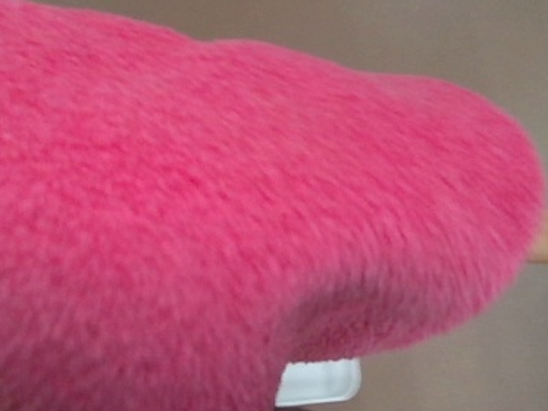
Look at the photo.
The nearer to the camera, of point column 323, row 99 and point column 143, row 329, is point column 143, row 329.
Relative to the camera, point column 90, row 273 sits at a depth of eight centimetres.
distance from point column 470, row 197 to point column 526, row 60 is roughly thirty-five centimetres
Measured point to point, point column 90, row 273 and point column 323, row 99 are six centimetres apart.
